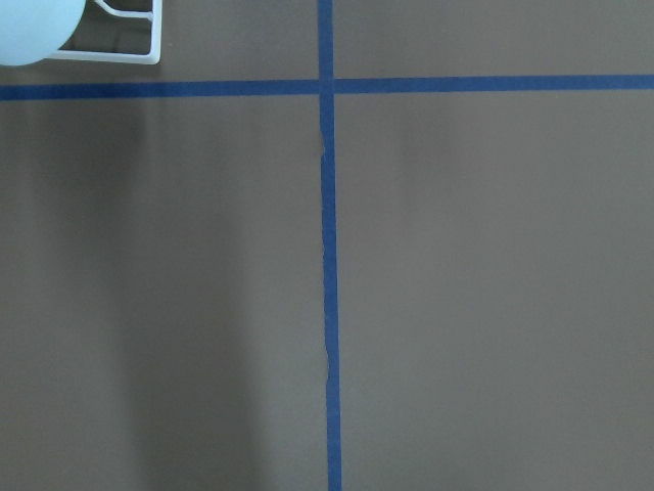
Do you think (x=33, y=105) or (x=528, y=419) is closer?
(x=33, y=105)

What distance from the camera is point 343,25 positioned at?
0.315 metres

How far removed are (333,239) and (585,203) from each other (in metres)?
0.178

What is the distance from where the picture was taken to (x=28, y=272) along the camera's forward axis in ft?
1.056

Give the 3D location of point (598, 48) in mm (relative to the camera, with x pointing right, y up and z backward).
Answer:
(185, 134, -323)

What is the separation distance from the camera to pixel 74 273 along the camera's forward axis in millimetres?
323

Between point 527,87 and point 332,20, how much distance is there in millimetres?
140

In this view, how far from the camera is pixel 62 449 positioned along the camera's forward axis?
33.3 centimetres

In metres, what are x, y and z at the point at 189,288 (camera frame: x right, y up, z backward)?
(-0.096, -0.031, -0.327)

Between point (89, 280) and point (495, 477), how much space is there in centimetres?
32.2

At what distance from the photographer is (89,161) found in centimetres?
31.7

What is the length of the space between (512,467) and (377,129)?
26.4 cm

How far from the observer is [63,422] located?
0.332 meters

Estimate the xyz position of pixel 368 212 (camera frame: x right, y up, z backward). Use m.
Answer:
(0.028, 0.022, -0.326)

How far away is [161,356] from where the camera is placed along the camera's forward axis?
0.330 metres

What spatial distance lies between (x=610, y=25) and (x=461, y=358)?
252mm

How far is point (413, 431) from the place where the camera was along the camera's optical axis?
34.2cm

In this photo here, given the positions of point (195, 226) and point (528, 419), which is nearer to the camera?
point (195, 226)

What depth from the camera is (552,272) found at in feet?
1.098

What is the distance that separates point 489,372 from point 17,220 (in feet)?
1.130
